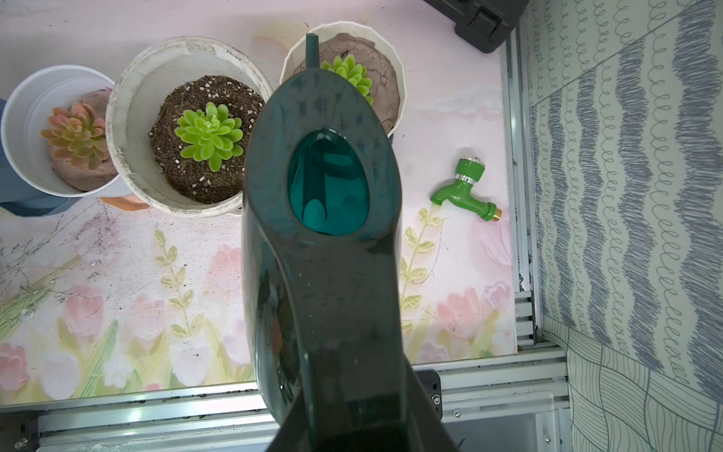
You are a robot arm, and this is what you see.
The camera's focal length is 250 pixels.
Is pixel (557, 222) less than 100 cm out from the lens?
yes
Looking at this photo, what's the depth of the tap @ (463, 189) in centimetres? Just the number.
38.8
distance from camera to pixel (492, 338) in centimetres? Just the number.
42.2
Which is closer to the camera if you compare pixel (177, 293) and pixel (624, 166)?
pixel (624, 166)
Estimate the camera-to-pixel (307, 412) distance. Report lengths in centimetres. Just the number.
6.3
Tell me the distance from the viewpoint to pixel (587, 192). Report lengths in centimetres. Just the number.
36.7
